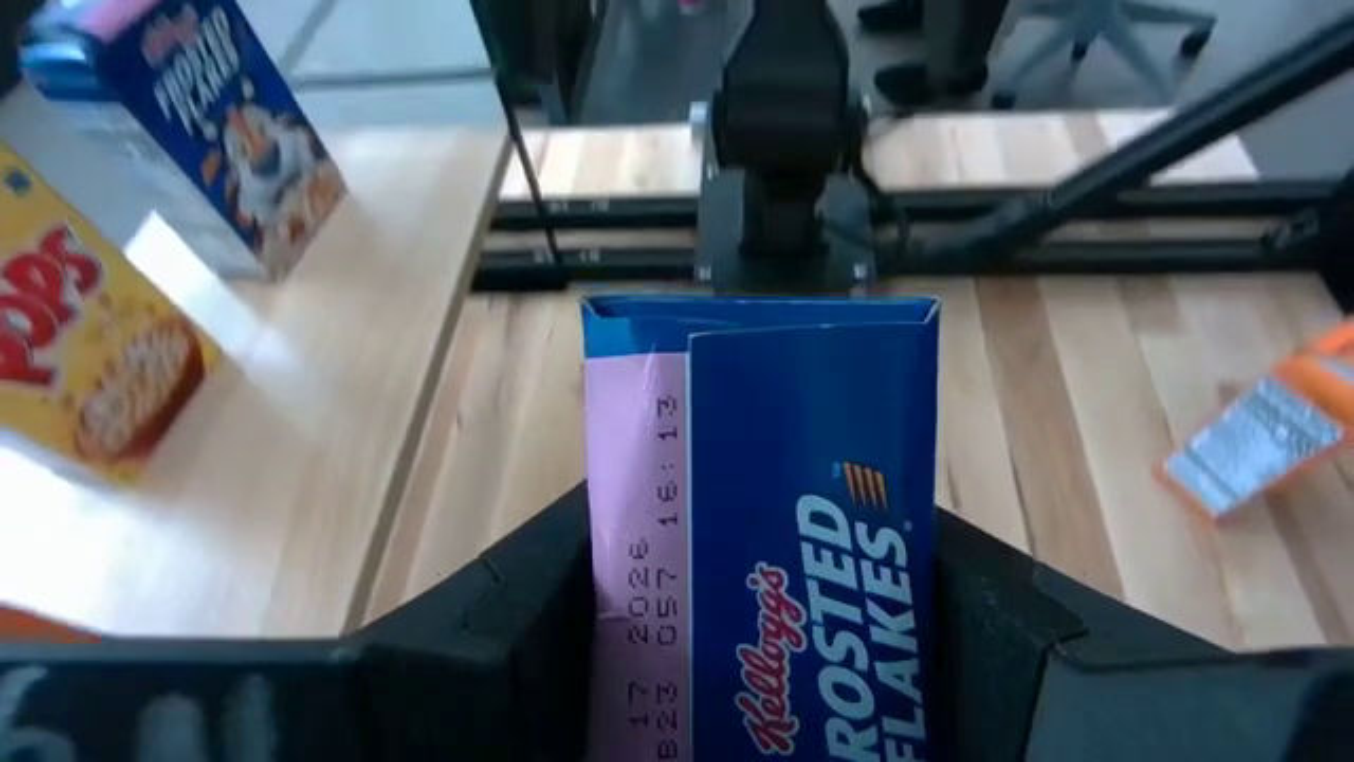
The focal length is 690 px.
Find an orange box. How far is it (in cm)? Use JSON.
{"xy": [1281, 426], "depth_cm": 31.4}
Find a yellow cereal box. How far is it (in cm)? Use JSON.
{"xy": [106, 356], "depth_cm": 26.4}
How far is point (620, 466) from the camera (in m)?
0.072
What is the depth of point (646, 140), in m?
0.610
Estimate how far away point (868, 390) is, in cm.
7.3
